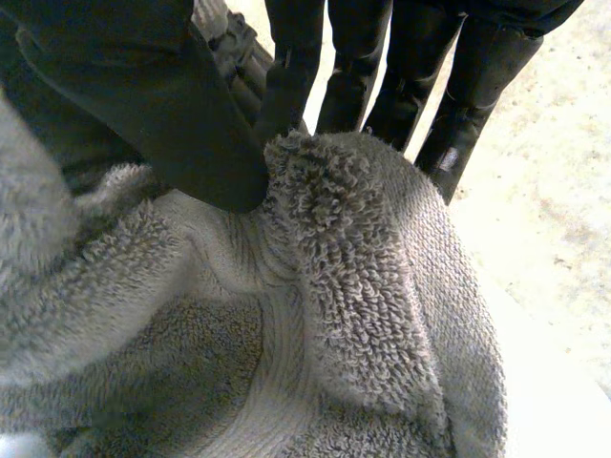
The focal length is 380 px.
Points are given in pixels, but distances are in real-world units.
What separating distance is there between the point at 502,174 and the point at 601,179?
0.143 meters

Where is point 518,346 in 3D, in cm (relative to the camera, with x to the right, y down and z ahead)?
(33.2, 18.5, 57.0)

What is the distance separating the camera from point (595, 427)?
53.2cm

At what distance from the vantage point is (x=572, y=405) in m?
0.537

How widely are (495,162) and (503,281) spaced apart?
224mm

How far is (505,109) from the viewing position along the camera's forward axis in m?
0.645

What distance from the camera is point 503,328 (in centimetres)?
58.6

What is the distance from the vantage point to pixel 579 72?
0.582 meters

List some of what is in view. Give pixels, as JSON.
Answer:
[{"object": "towel", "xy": [353, 287]}]

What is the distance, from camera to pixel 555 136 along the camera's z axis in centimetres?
61.7

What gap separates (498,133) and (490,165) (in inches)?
2.28

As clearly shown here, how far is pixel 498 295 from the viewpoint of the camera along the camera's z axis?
0.680 metres

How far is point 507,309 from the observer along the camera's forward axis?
2.153ft

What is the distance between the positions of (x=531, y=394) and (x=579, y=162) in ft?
1.242

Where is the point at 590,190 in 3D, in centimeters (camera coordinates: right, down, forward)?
(47.1, -5.8, 60.8)
